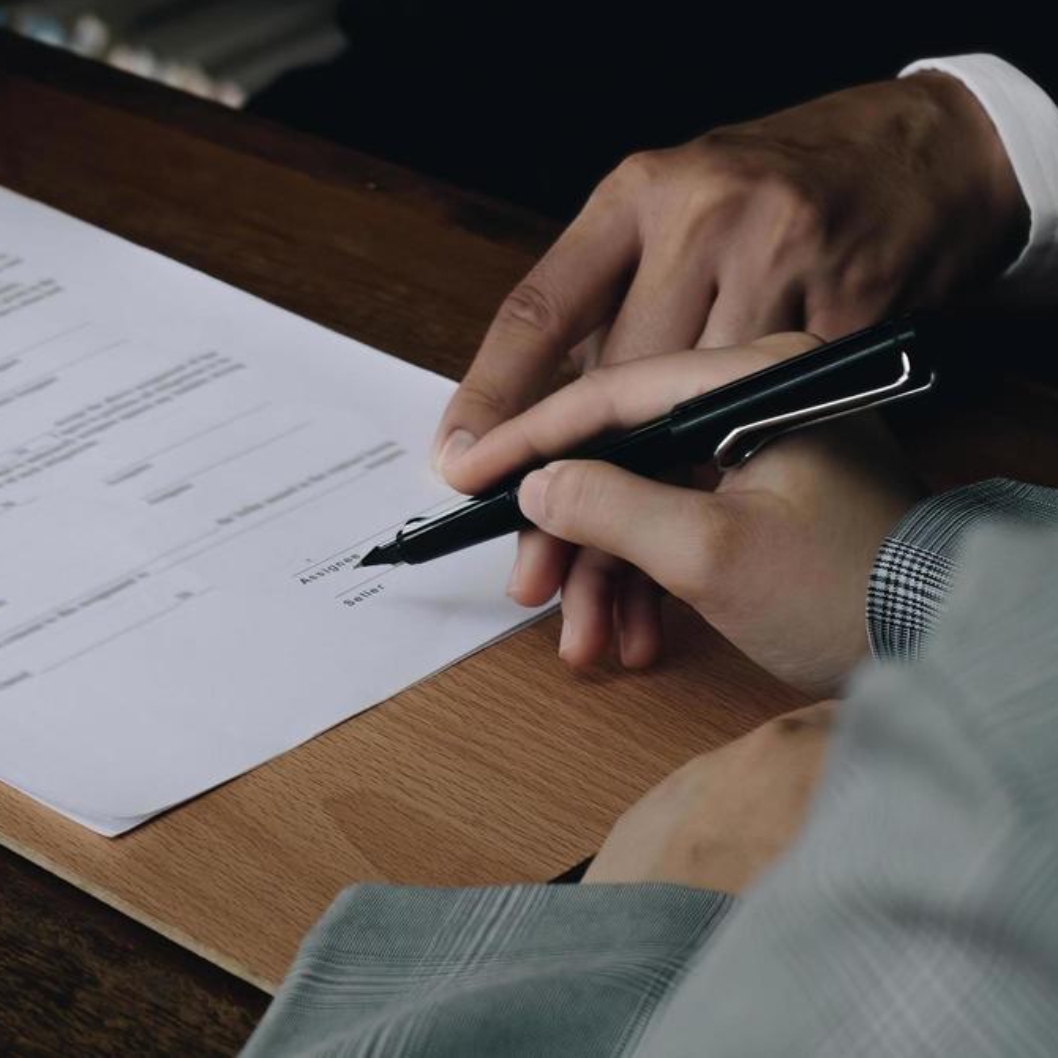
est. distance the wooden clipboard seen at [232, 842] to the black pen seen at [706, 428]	151 millimeters
